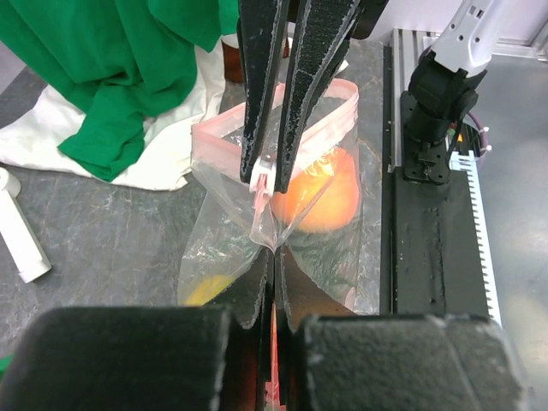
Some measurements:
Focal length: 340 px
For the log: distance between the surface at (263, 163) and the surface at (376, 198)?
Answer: 40.1 cm
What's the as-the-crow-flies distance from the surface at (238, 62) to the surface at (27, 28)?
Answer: 30.1 cm
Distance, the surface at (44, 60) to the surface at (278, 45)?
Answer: 54.6 cm
